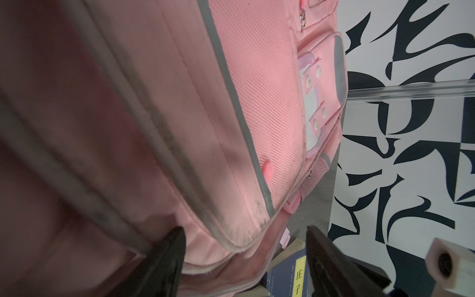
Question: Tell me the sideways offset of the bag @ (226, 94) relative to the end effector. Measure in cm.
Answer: 0.8 cm left

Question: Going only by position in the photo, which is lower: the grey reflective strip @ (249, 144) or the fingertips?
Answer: The fingertips

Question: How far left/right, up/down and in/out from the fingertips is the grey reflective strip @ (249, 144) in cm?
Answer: 0.6 cm right, 3.6 cm up, 3.9 cm forward

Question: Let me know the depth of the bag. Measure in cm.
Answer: Roughly 9.4 cm

